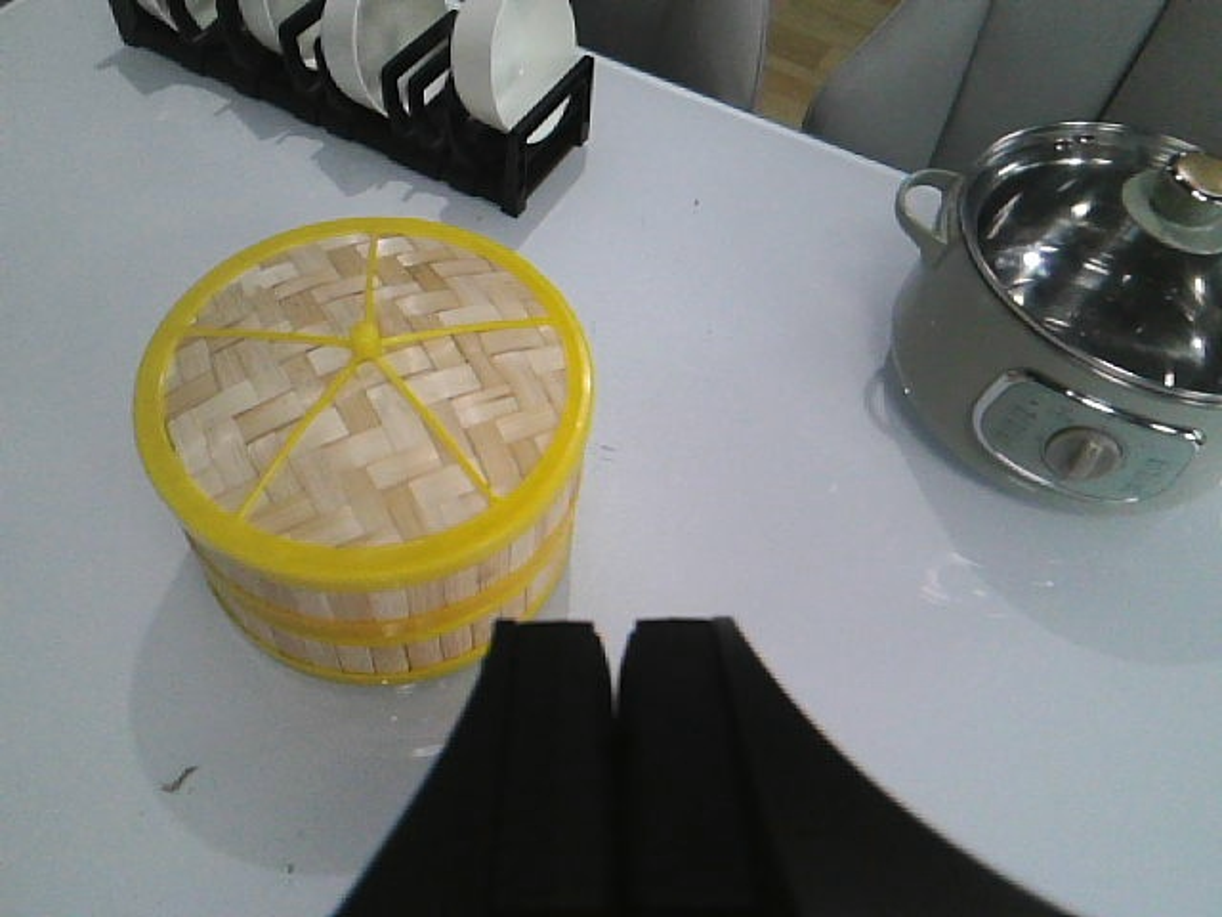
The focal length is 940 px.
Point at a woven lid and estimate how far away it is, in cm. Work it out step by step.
Location: (363, 396)
Edge pixels: (136, 404), (589, 404)
Span in pixels = 589 − 136 = 453 px
Physical span ≈ 21.4 cm
Depth = focal length × physical span / span in pixels = 940 × 21.4 / 453 = 44.4 cm
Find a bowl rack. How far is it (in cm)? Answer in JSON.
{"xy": [430, 134], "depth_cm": 74.7}
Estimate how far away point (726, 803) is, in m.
0.087
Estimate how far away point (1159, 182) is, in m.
0.545
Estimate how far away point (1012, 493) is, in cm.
64.1
